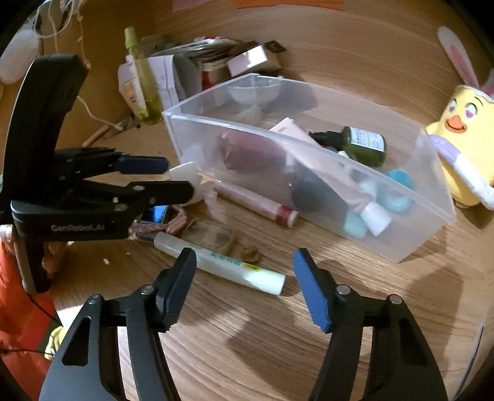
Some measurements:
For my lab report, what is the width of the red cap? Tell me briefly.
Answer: Roughly 17mm.
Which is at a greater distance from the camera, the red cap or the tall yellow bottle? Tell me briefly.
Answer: Looks like the tall yellow bottle.
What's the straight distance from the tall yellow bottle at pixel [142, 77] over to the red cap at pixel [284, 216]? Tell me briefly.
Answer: Just about 343mm.
